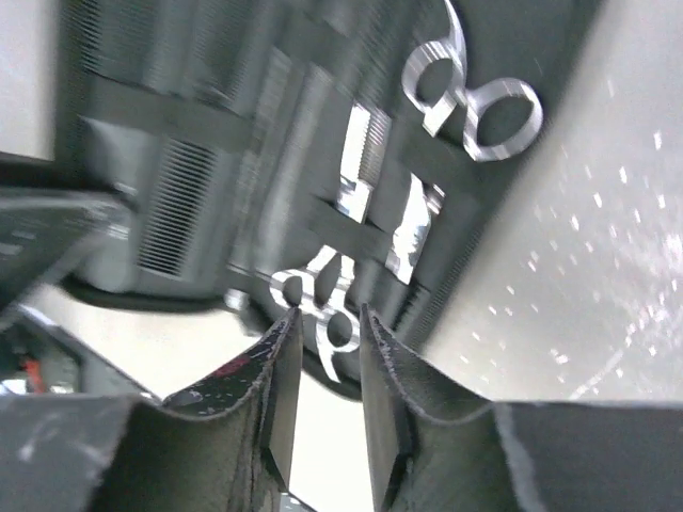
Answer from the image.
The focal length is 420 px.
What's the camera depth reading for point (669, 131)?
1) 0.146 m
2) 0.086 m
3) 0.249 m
1

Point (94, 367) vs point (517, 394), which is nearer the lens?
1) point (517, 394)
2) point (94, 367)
1

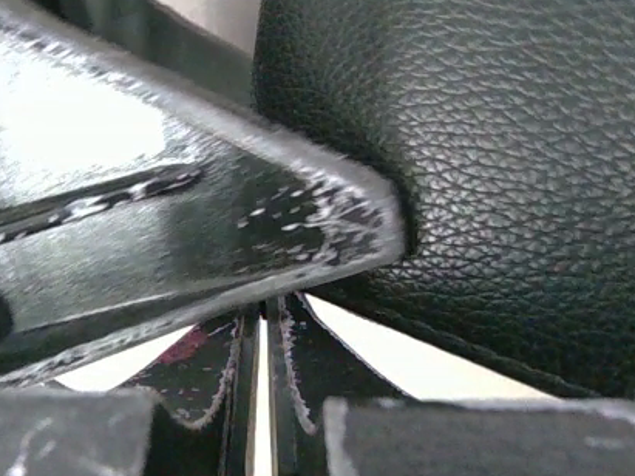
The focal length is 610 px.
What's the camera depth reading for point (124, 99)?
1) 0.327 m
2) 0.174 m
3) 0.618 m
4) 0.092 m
4

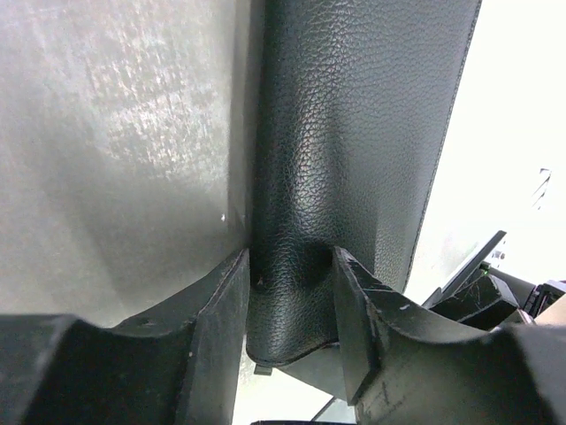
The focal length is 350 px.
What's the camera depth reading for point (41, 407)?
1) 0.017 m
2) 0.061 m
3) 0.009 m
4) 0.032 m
4

